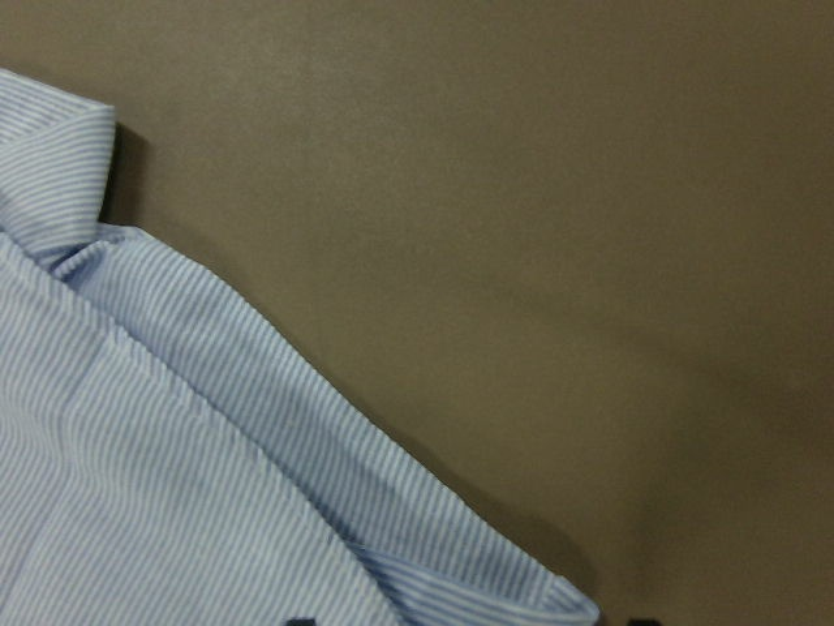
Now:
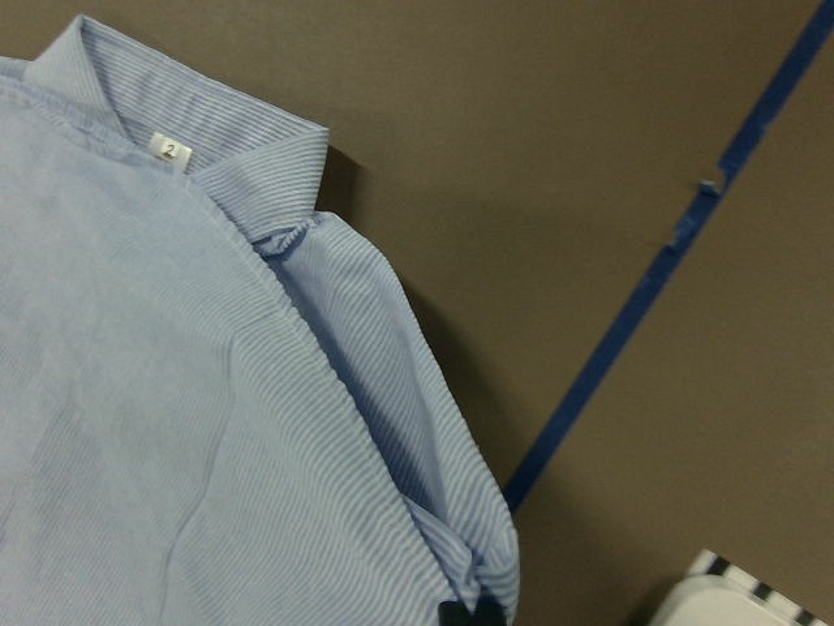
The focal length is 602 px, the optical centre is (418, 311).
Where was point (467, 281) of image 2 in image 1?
[622, 510]
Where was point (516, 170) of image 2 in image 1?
[713, 321]
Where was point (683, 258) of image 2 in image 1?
out of view
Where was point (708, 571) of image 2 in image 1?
out of view
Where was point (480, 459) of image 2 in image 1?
out of view
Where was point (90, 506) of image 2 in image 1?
out of view
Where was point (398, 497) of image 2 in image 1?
out of view
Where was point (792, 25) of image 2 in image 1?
out of view
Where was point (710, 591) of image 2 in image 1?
out of view
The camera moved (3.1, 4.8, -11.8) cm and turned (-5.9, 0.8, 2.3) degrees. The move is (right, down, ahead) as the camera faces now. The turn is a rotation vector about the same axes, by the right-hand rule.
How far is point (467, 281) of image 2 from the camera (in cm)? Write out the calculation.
Same point in image 1: (622, 510)
Lens distortion: small
With the camera's turn undone = (622, 510) rotated by (5.9, -0.8, -2.3) degrees = (614, 435)
Disparity in y = 435 − 281 = 154 px
Pixels from centre = 435 − 311 = 124 px
Depth = (focal length × move down − pixels from centre × move ahead) / disparity = (602 × 4.8 − 124 × (-11.8)) / 154 = (2889.6 − (-1463.2)) / 154 = 4352.8 / 154 = 28.3 cm
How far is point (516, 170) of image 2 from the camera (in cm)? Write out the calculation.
Same point in image 1: (713, 321)
Lens distortion: small
With the camera's turn undone = (713, 321) rotated by (5.9, -0.8, -2.3) degrees = (703, 247)
Disparity in x = 703 − 516 = 187 px
Pixels from centre = 703 − 418 = 285 px
Depth = (focal length × move right − pixels from centre × move ahead) / disparity = (602 × 3.1 − 285 × (-11.8)) / 187 = (1866.2 − (-3363)) / 187 = 5229.2 / 187 = 28.0 cm
